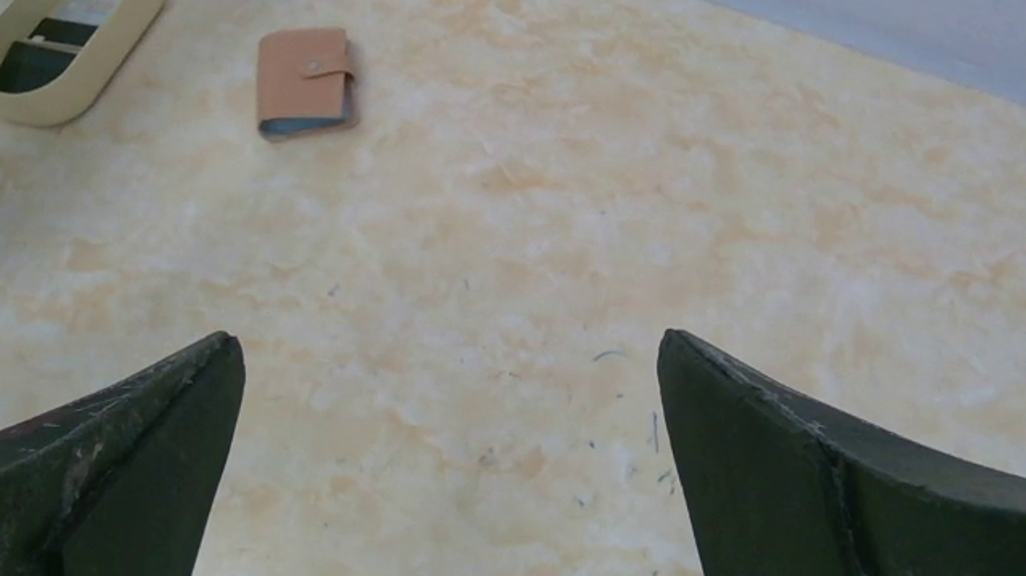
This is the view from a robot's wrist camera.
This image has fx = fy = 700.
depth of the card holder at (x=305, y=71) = 55.0cm
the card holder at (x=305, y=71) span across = 7.5cm
